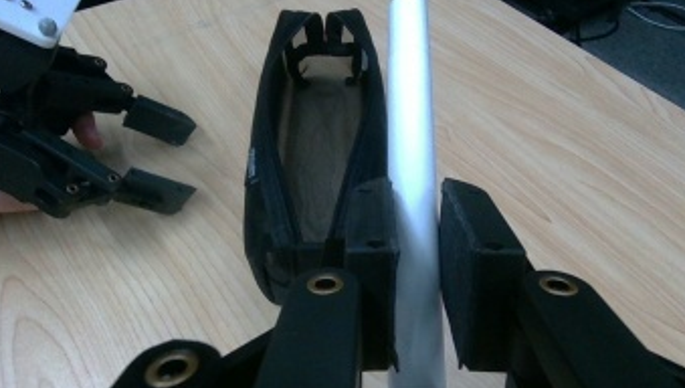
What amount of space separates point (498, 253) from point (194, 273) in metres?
0.22

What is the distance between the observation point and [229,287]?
251mm

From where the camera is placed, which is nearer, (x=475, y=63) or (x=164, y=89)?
(x=164, y=89)

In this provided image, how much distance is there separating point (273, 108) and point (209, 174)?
6.8cm

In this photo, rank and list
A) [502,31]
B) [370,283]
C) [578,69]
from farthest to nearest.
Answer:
1. [502,31]
2. [578,69]
3. [370,283]

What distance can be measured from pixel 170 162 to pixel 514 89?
27.5 centimetres

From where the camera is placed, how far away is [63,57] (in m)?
0.26

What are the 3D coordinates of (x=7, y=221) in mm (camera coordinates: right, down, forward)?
(-201, 16, 276)

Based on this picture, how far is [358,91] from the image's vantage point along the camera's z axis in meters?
0.35

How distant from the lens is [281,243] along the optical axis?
0.643 ft

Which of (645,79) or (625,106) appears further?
(645,79)

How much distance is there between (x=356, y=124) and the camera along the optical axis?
327mm

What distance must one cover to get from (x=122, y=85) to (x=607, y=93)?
37.2cm

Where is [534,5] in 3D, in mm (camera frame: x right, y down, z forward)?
(633, -623, 1406)

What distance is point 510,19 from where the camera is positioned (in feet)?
1.40

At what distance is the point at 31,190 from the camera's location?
219 millimetres

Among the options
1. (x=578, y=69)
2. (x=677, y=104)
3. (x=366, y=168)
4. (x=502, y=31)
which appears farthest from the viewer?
(x=677, y=104)

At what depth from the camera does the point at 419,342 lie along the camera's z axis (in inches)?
3.58

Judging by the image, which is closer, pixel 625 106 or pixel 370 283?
pixel 370 283

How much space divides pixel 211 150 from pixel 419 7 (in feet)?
0.67

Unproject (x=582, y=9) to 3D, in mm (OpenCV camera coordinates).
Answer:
(789, -607, 1387)

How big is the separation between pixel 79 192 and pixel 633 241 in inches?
12.70

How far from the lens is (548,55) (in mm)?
392
